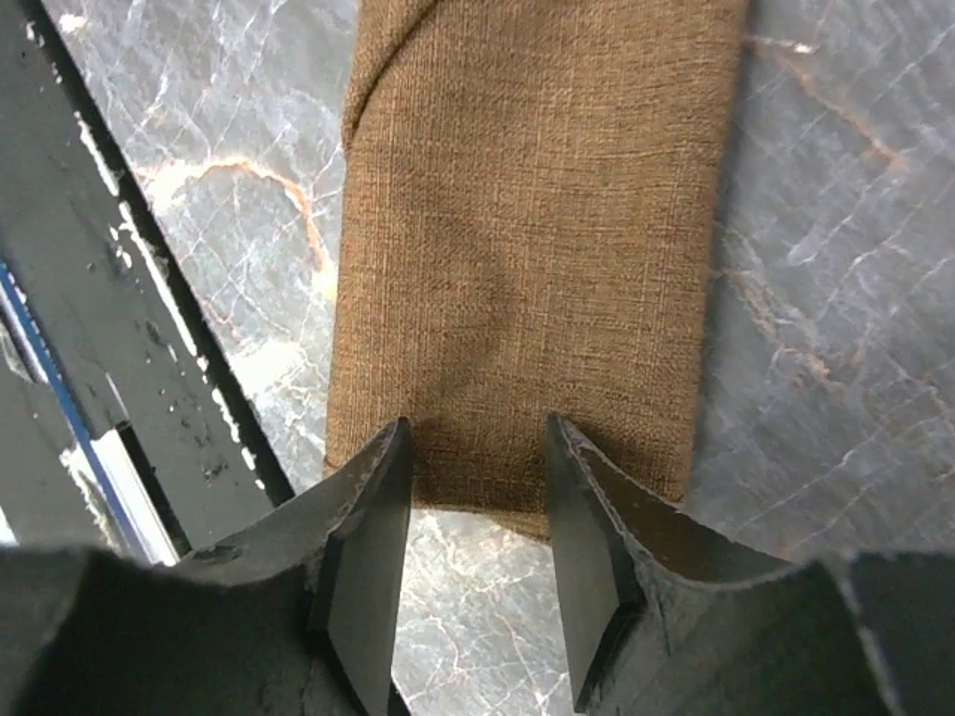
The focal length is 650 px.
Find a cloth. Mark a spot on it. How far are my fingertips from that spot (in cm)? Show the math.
Where the fingertips would meet: at (479, 433), depth ≈ 15.0 cm
Cloth: at (534, 108), depth ≈ 14.7 cm
Forward = object depth − fingertip depth = 14.7 − 15.0 = -0.3 cm
Right of the fingertips ≈ 1.3 cm
Down from the fingertips ≈ -7.4 cm
Total distance = √(forward² + right² + down²) = √((-0.3)² + 1.3² + (-7.4)²) = 7.5 cm
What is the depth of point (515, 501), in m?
0.156
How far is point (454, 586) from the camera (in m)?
0.178
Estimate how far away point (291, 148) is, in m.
0.178
